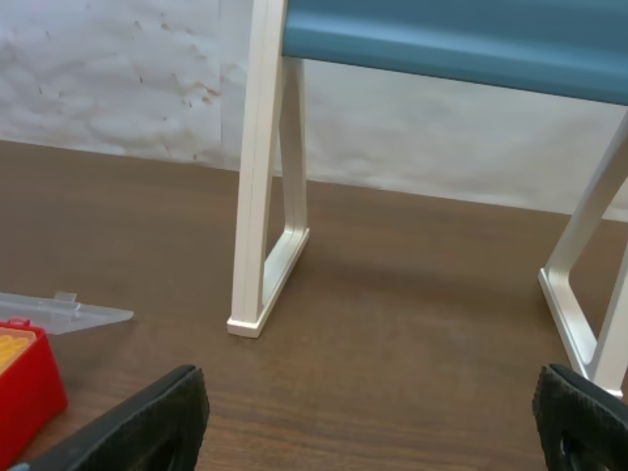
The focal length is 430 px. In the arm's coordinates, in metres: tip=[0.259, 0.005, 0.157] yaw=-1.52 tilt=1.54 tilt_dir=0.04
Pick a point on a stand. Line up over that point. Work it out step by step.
Stand: pixel (478, 46)
Going straight down, the gripper lands: below the image
Error right in the image ≈ 0.059 m
Error up in the image ≈ 0.234 m
Image right, in the arm's axes = (cos(yaw), sin(yaw)) = (cos(-1.52), sin(-1.52)) = (0.051, -0.999)
Image up, in the arm's axes = (-sin(yaw), cos(yaw)) = (0.999, 0.051)
Move = error right · image right + error up · image up = 0.059 · (0.051, -0.999) + 0.234 · (0.999, 0.051) = (0.237, -0.047) m
New position = tip + move = (0.259, 0.005) + (0.237, -0.047) = (0.496, -0.042) m
Distance to move = √(0.237² + (-0.047)²) = 0.242 m
Lined up to begin with (within 0.02 m)? 0.242 ≥ 0.02, so no
